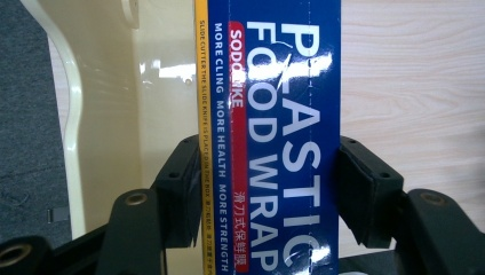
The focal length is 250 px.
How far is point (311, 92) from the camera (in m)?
0.088
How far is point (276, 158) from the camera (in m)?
0.088
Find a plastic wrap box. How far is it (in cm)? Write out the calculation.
Pixel: (273, 132)
Endpoints: (200, 137), (339, 137)
Apparent size = 339 - 200 = 139 px
Real size ≈ 5.0 cm
Depth = focal length × real size / apparent size = 250 × 5.0 / 139 = 9.0 cm
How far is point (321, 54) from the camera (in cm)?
8.8
